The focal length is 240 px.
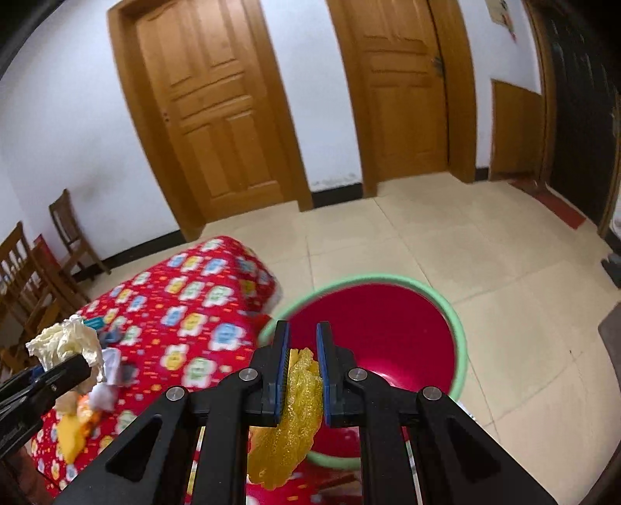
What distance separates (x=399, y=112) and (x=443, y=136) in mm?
463

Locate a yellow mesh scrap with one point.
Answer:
(294, 404)

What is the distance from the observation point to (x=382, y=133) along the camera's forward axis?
148.3 centimetres

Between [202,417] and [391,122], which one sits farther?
[391,122]

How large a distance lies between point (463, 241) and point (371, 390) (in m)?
1.296

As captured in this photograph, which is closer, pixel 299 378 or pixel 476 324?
pixel 299 378

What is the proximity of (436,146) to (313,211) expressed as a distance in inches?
46.48

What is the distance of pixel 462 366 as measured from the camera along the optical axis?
0.596ft

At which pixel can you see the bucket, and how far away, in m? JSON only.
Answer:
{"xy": [380, 326], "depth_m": 0.355}

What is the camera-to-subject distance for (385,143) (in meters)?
1.533

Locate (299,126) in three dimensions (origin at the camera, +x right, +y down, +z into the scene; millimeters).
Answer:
(-33, -813, 1232)

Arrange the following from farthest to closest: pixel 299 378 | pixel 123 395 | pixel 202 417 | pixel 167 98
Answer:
pixel 167 98, pixel 123 395, pixel 299 378, pixel 202 417

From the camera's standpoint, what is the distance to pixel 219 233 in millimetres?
1645

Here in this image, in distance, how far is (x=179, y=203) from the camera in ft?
4.920

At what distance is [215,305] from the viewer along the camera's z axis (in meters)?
0.291

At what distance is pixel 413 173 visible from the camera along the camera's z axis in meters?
1.705

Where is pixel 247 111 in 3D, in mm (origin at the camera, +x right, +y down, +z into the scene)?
(-377, -1012, 1303)

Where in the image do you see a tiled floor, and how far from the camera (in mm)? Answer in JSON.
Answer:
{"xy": [485, 253], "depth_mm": 966}

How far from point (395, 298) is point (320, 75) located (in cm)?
133.1

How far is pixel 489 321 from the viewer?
70.7 centimetres
